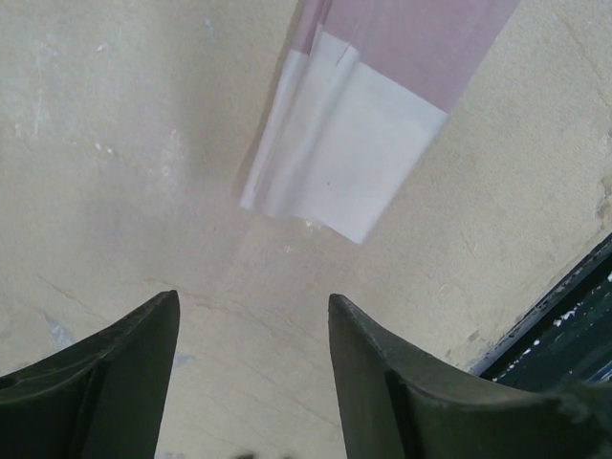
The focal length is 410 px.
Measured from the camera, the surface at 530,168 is 22 centimeters away.
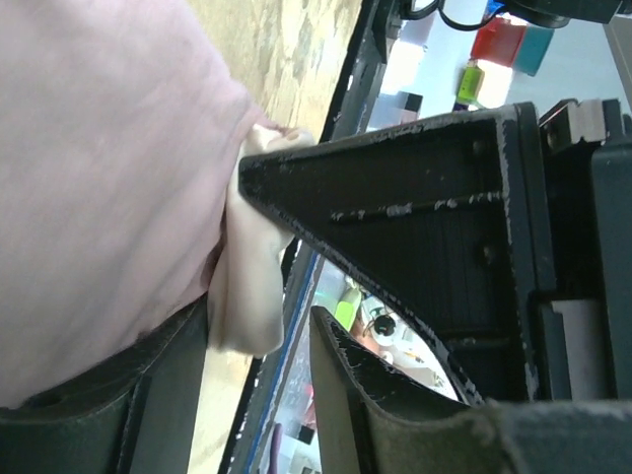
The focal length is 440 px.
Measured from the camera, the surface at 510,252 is 12 centimeters away.
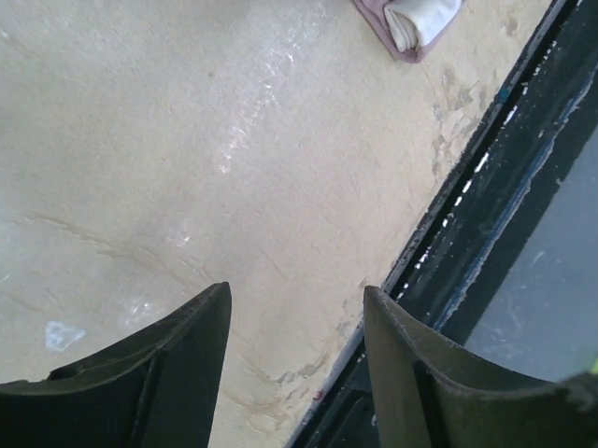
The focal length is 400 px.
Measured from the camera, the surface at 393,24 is 23 centimeters away.
